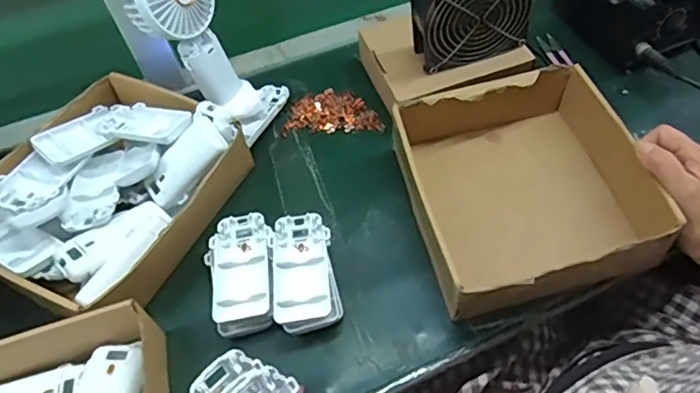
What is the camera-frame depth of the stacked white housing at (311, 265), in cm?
47.7
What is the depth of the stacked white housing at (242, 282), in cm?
48.0
